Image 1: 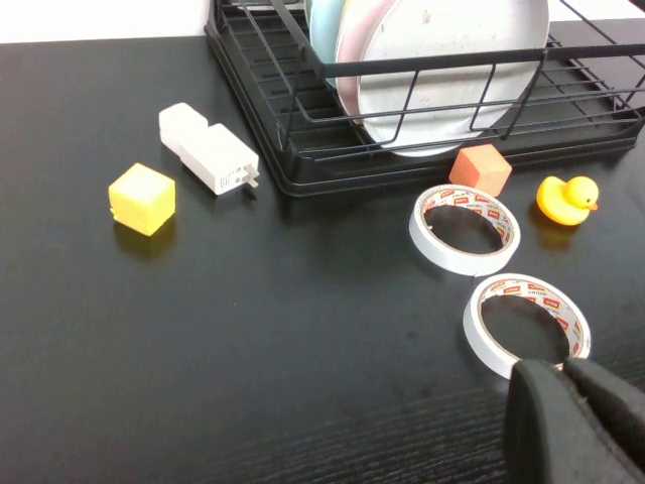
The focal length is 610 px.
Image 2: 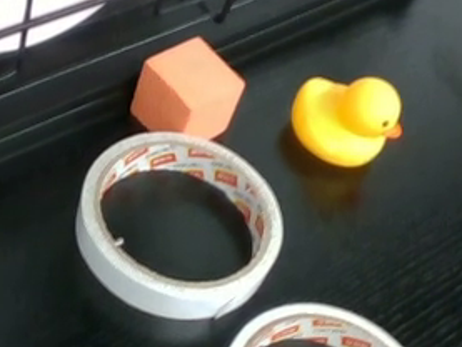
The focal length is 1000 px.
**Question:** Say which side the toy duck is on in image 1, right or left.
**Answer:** right

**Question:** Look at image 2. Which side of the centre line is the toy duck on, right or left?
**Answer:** right

